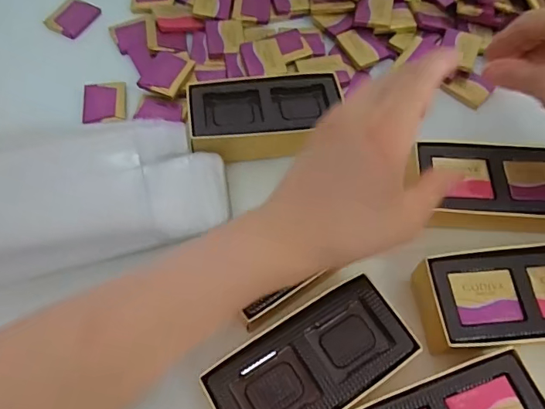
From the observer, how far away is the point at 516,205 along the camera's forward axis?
0.311 m

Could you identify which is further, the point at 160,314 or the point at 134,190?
the point at 134,190

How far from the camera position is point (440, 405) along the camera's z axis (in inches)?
9.74

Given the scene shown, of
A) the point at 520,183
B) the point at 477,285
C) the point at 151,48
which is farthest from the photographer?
the point at 151,48

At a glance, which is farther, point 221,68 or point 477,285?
point 221,68

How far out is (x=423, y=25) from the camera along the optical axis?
404 millimetres

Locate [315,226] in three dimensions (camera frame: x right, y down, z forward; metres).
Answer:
(0.022, 0.011, 0.234)

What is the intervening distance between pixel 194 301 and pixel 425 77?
6.39 inches

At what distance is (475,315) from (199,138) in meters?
0.210

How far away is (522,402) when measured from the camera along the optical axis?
0.818 feet

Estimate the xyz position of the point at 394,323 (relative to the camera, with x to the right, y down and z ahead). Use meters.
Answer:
(0.071, 0.069, 0.267)

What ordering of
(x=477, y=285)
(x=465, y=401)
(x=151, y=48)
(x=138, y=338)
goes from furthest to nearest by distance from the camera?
(x=151, y=48) > (x=477, y=285) > (x=465, y=401) > (x=138, y=338)

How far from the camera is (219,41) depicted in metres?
0.395

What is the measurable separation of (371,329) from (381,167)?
0.336 ft

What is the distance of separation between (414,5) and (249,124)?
0.199 metres

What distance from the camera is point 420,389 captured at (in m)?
0.251

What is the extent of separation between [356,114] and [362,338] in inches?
5.11

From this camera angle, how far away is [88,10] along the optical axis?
41.9 cm

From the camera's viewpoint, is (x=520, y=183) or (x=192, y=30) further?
(x=192, y=30)

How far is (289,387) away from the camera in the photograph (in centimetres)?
25.6

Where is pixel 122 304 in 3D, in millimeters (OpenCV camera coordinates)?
(-69, 46, 216)

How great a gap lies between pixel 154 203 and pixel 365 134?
14.6 cm

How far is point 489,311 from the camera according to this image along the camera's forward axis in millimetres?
272
